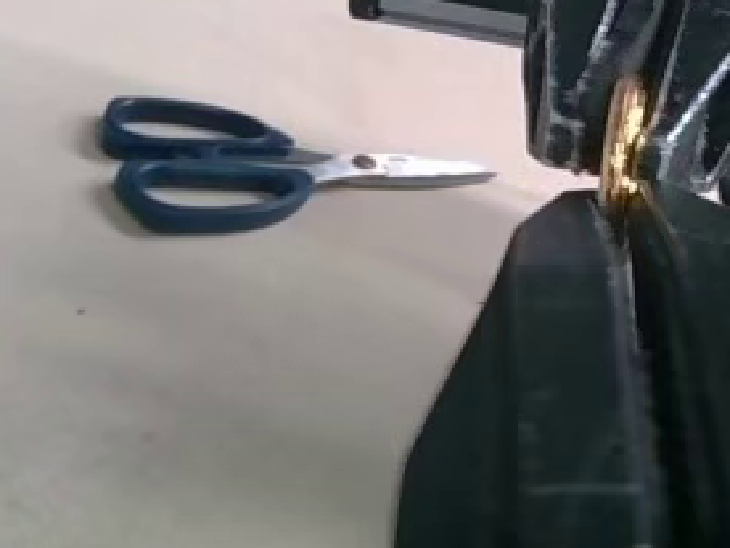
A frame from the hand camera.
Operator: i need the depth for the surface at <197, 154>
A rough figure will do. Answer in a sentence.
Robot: The camera is 17 inches from the surface at <197, 154>.
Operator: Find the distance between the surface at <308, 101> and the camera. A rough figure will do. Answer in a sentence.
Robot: It's 19 inches away.
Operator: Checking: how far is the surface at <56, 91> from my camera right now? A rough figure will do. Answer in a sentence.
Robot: It's about 17 inches away.
